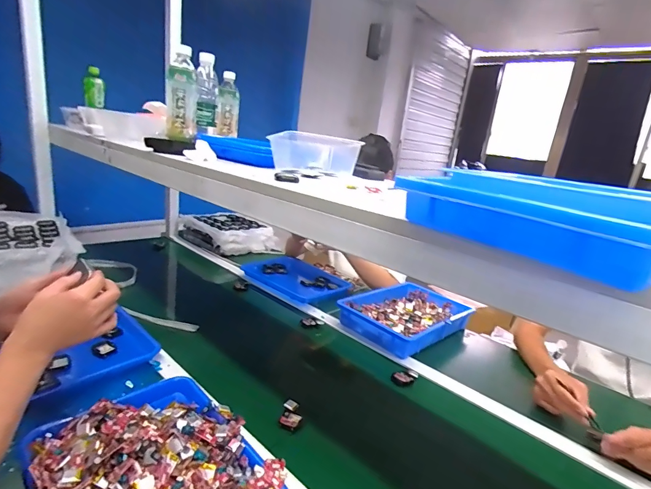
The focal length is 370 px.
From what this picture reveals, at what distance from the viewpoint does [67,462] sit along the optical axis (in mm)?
473

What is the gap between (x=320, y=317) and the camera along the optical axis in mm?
1024

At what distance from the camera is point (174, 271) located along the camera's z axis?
61.39 inches

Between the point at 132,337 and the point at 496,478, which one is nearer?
the point at 496,478

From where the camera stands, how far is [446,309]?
1.115 meters

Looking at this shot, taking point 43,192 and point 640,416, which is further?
point 43,192

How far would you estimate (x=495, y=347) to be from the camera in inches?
39.45

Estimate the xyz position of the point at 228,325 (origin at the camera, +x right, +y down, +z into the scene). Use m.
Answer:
(-0.255, 0.214, 0.967)

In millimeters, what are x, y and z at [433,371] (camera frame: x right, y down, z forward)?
(243, 287, 830)

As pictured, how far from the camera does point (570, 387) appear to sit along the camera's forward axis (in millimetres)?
717

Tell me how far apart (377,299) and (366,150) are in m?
0.474

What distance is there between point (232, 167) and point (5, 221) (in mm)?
744

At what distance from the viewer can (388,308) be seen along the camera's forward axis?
1050 millimetres

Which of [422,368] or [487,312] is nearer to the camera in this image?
[422,368]

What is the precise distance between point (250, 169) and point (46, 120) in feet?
2.599

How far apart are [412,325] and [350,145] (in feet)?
1.767

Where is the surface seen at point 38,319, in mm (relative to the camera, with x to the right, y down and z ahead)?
(-366, 96, 470)

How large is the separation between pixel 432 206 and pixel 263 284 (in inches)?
36.18

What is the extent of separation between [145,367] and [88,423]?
0.198 meters

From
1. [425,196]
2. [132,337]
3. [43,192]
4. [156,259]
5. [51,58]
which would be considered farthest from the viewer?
[156,259]

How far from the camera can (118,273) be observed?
3.829 feet

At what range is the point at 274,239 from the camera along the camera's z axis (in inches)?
58.15

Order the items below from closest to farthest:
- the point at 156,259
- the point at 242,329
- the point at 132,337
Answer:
the point at 132,337 < the point at 242,329 < the point at 156,259
